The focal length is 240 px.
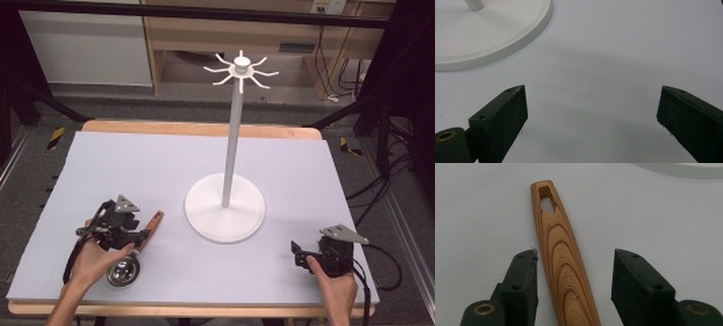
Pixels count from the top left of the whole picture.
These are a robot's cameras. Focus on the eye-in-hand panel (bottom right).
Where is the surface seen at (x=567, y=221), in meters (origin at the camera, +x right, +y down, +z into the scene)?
(-0.008, -0.014, 0.150)

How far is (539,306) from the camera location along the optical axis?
0.460 ft

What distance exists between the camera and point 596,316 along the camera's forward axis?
0.127 metres

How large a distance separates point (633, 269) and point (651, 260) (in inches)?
3.12

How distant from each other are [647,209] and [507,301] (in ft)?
0.432

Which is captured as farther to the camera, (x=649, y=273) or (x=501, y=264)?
(x=501, y=264)

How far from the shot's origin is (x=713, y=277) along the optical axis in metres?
0.162

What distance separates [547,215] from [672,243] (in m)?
0.084

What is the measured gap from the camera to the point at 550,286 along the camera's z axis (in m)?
0.134

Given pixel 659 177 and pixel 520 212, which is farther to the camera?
pixel 659 177

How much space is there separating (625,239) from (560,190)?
2.21 inches

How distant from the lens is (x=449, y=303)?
5.29 inches

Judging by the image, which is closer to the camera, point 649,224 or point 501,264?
point 501,264

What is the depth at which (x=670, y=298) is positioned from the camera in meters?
0.074

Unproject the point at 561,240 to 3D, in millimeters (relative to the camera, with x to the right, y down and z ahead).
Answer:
(-10, -2, 140)

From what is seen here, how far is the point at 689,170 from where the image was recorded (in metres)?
0.184

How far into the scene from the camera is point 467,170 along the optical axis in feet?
0.558
